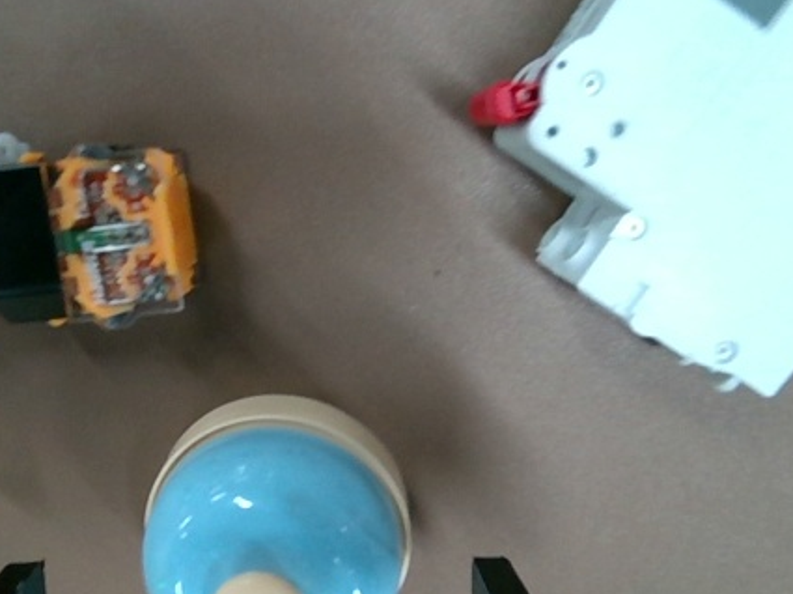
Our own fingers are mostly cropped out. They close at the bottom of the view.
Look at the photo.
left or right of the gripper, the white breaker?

right

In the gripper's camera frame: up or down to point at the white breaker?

up

